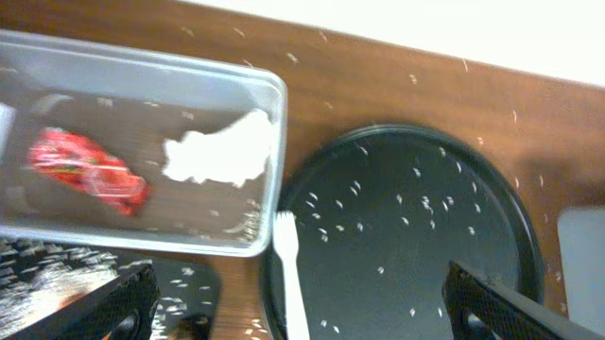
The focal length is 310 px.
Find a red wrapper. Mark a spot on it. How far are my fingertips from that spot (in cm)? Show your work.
Where the fingertips would meet: pixel (301, 279), depth ≈ 9.5 cm
Red wrapper: pixel (68, 157), depth ≈ 35.8 cm
Forward = object depth − fingertip depth = 35.8 − 9.5 = 26.3 cm
Right of the fingertips ≈ -27.7 cm
Down from the fingertips ≈ -5.0 cm
Distance = √(forward² + right² + down²) = √(26.3² + (-27.7)² + (-5.0)²) = 38.5 cm
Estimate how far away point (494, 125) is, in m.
0.457
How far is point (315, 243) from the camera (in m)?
0.380
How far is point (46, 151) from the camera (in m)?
0.353
